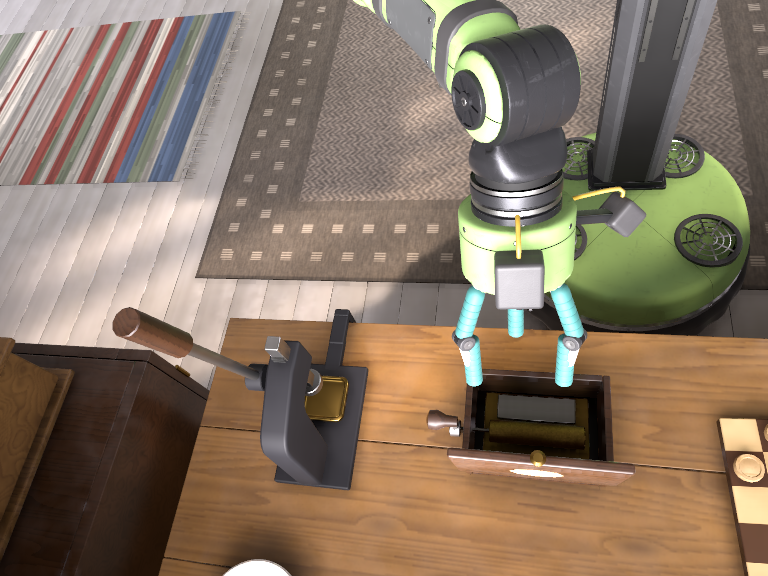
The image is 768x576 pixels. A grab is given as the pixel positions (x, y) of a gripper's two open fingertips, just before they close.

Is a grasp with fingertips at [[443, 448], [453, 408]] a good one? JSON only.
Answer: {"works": true}

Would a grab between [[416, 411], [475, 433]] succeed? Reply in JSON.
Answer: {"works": true}

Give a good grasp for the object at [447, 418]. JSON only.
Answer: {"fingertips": [[442, 444], [445, 409]]}

